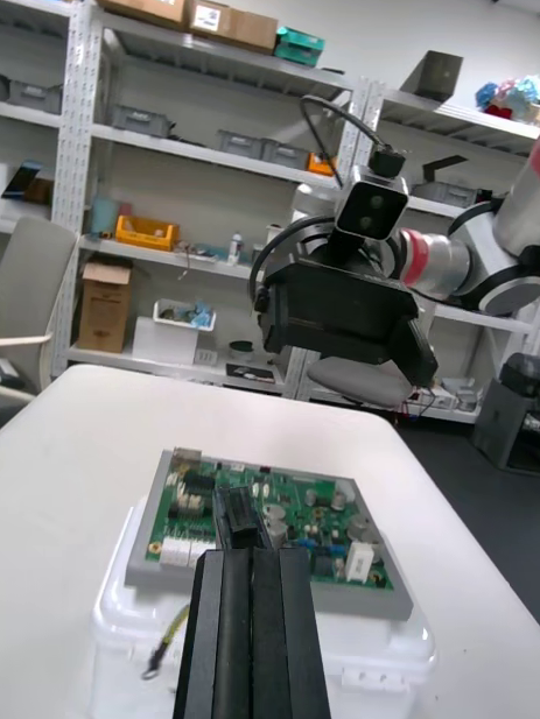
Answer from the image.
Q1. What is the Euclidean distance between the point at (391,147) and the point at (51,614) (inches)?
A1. 19.0 in

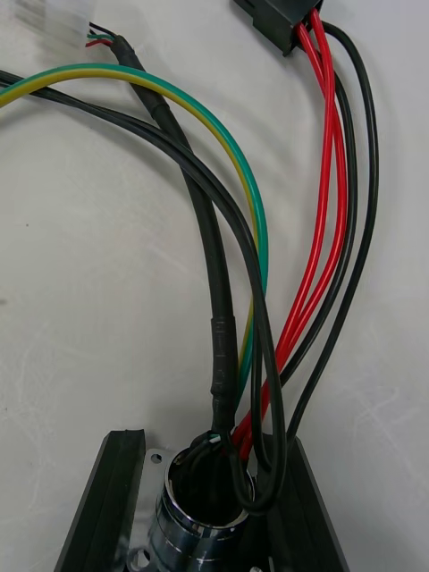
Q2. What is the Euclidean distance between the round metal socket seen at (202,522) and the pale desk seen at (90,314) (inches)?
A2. 2.4 in

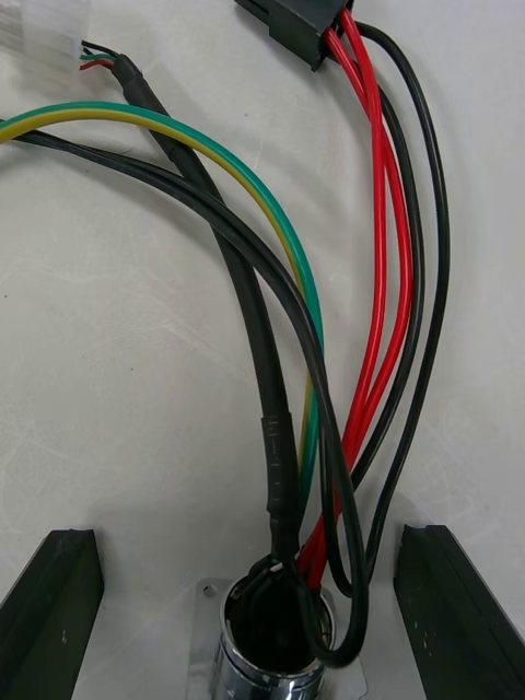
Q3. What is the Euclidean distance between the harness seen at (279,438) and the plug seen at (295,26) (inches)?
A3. 3.5 in

